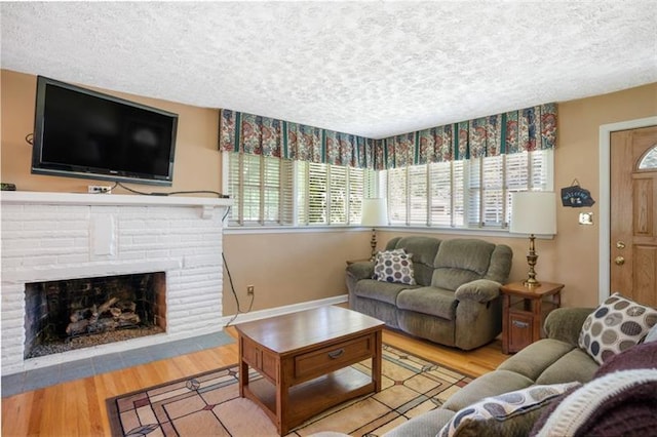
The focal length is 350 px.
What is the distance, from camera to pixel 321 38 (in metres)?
2.21

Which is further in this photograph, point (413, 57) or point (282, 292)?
point (282, 292)

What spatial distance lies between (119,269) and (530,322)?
3.62 m

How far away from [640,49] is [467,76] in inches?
41.8

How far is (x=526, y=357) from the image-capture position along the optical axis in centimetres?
188

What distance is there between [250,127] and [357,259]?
2335mm

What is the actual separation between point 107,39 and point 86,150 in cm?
103

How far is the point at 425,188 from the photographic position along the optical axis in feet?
15.4

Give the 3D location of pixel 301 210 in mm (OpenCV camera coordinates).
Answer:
(-346, -98, 4504)

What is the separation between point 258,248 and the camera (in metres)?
4.11

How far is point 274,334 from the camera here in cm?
227

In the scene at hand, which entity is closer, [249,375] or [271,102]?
[249,375]

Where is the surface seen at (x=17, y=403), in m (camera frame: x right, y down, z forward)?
(-1.99, 1.19, 2.27)

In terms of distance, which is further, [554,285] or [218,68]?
[554,285]

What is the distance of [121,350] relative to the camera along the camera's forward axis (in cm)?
316

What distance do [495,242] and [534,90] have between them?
5.28ft

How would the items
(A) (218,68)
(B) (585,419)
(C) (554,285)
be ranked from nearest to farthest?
(B) (585,419) < (A) (218,68) < (C) (554,285)

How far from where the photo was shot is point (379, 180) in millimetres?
5312

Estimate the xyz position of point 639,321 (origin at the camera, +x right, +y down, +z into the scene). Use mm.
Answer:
(1576, 524, 1796)

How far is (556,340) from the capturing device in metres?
2.17

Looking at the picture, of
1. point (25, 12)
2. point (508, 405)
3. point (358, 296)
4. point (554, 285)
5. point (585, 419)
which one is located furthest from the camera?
point (358, 296)

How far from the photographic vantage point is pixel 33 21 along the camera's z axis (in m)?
2.03

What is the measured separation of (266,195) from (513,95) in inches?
109
